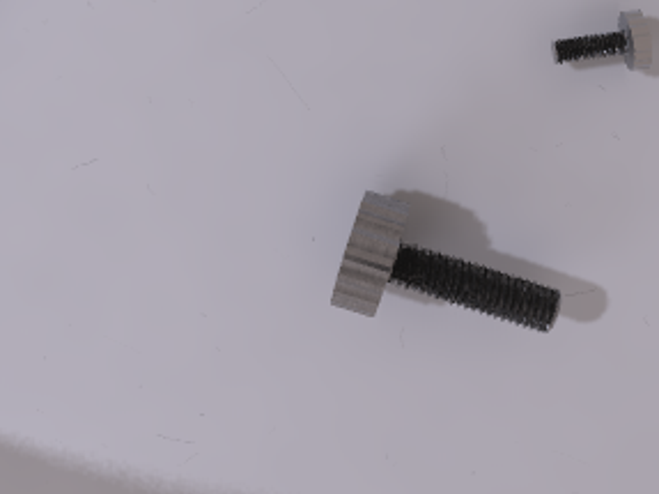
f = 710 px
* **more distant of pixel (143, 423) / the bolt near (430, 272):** Pixel (143, 423)
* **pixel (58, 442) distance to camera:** 30.1 cm
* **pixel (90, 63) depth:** 24.1 cm
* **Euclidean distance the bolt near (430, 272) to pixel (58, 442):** 19.3 cm
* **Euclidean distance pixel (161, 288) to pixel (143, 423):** 6.5 cm
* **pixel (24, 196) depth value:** 26.2 cm
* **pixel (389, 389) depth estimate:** 26.5 cm
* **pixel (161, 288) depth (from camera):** 26.5 cm
